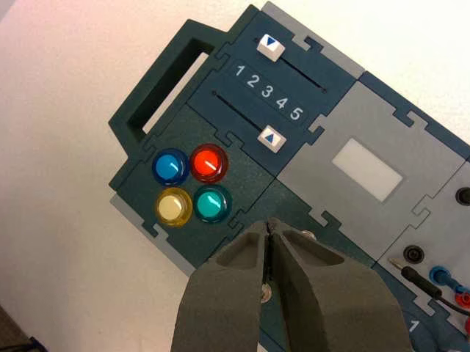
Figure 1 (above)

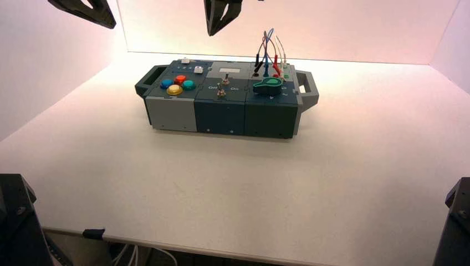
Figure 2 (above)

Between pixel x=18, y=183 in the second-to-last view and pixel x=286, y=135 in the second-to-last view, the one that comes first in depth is pixel x=286, y=135 in the second-to-last view.
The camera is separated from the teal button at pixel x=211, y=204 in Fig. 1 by 25.2 cm.
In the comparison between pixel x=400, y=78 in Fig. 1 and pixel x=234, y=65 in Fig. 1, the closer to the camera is pixel x=234, y=65 in Fig. 1.
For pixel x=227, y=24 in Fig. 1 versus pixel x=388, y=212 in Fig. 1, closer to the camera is pixel x=388, y=212 in Fig. 1.
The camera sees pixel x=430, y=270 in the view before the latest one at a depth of 22.4 cm.
